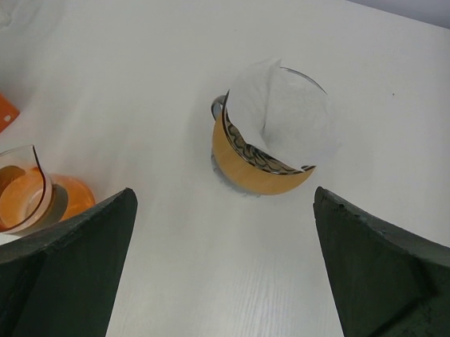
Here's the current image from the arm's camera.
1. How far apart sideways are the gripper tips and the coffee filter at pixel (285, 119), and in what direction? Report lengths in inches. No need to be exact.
2 inches to the right
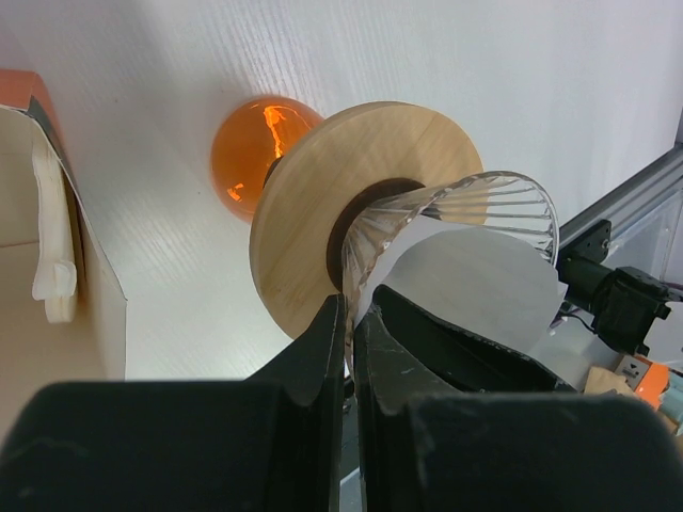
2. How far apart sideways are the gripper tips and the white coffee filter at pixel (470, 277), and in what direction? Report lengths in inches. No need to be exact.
2 inches to the right
